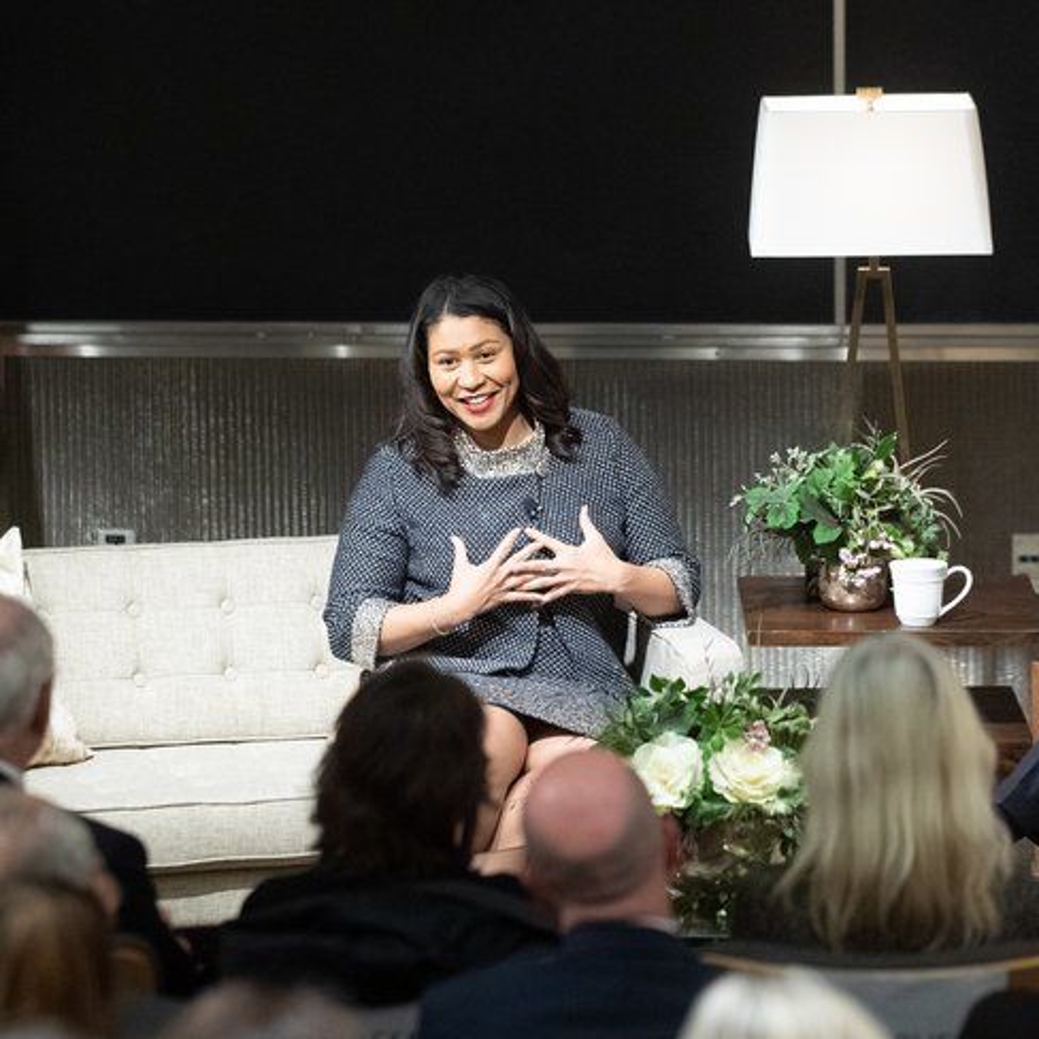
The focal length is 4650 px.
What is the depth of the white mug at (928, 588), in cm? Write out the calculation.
Endpoints: (890, 581), (974, 581)
True span ≈ 15.5 cm
Span in the image = 974 − 890 = 84 px
Depth = focal length × true span / span in the image = 4650 × 15.5 / 84 = 858.0 cm
